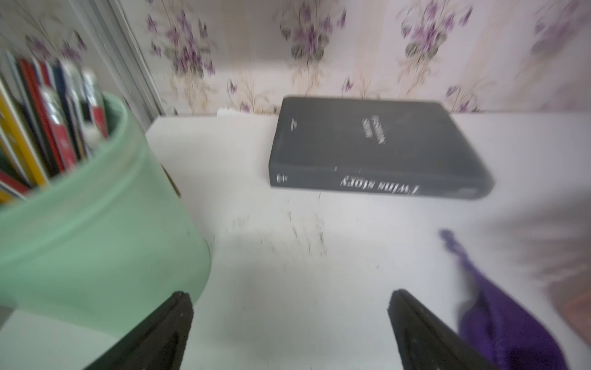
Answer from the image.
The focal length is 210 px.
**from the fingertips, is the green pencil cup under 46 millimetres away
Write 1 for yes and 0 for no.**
0

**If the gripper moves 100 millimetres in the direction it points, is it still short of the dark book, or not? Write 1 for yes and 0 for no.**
1

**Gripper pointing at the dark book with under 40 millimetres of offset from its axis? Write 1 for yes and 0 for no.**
0

